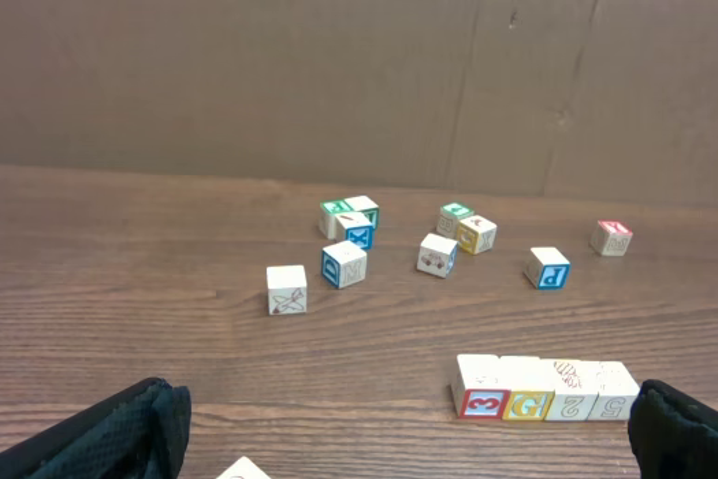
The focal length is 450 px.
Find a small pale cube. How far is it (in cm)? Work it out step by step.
Location: (286, 278)
Edge pixels: (287, 266), (287, 314)
Span in pixels = 314 − 266 = 48 px
Real span ≈ 4.0 cm
Distance = focal length × real span ÷ span in pixels = 450 × 4.0 ÷ 48 = 37.5 cm
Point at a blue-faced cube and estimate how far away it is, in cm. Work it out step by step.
Location: (547, 266)
Edge pixels: (524, 268), (569, 268)
Span in pixels = 569 − 524 = 45 px
Real span ≈ 4.4 cm
Distance = focal length × real span ÷ span in pixels = 450 × 4.4 ÷ 45 = 44.0 cm
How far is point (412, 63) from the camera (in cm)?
55.3
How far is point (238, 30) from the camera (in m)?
0.52
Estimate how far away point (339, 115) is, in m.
0.58
